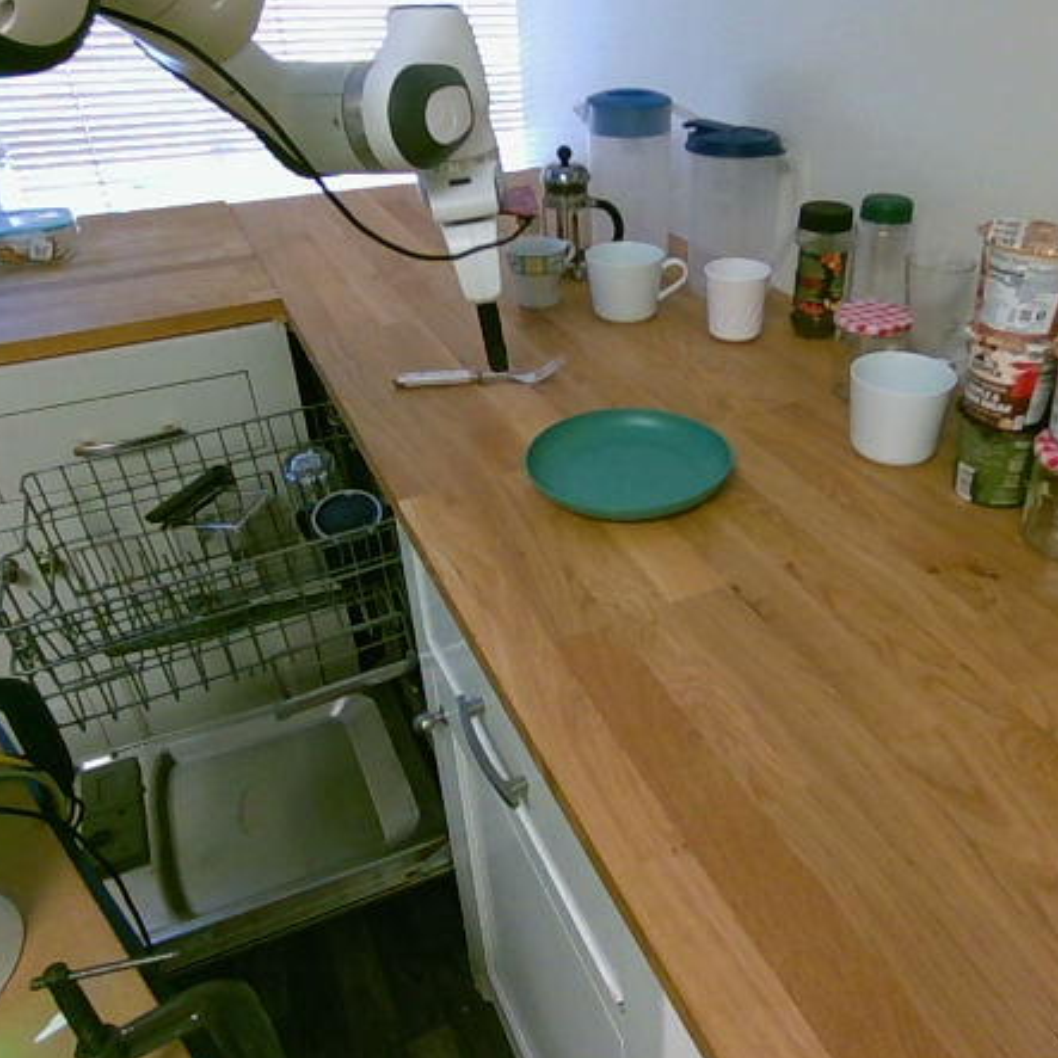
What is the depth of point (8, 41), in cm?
43.6
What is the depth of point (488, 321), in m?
0.95
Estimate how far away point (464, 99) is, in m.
0.82
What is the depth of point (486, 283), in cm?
89.0
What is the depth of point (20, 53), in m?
0.44
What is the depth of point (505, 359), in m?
0.99
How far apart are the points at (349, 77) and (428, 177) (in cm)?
12.4
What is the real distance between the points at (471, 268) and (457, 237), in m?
0.03
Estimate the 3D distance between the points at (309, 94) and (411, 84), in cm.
9.7
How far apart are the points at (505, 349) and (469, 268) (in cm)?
11.9
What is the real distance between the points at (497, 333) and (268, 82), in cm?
30.4
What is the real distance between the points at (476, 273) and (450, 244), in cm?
3.5
